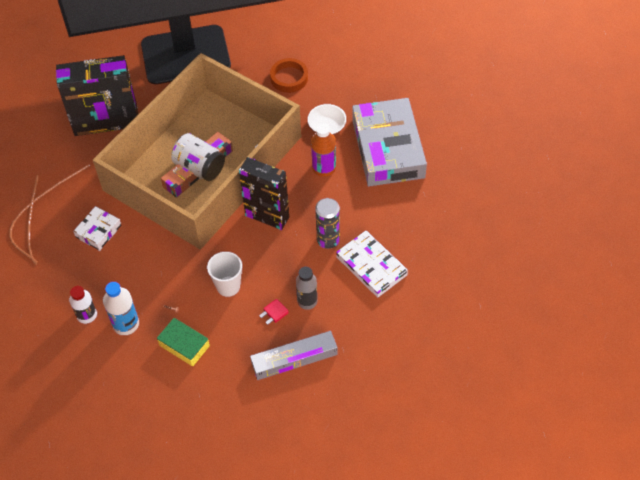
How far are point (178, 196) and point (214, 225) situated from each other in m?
0.14

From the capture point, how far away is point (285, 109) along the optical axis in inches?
99.38

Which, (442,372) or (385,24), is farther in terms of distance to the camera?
(385,24)

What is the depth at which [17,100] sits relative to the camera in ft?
8.78

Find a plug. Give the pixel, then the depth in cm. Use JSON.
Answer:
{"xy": [274, 311], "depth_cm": 231.0}

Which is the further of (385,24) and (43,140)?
(385,24)

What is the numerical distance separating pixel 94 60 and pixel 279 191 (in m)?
0.57

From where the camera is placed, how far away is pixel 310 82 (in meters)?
2.69

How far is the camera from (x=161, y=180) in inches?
97.99

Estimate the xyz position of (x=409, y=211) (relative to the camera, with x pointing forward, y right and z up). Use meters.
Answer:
(2.466, 0.210, 0.067)

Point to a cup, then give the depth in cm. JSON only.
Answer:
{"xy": [226, 272], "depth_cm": 236.2}

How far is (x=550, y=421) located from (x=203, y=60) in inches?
47.02

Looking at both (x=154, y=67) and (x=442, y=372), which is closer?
(x=442, y=372)

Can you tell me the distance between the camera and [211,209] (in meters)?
2.36

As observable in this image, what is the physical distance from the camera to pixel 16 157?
2.58 meters

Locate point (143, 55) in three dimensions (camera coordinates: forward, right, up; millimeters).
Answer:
(2740, -461, 482)

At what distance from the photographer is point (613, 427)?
7.092 ft

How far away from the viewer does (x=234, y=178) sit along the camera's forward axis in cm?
238.7

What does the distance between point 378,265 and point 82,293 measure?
2.139ft
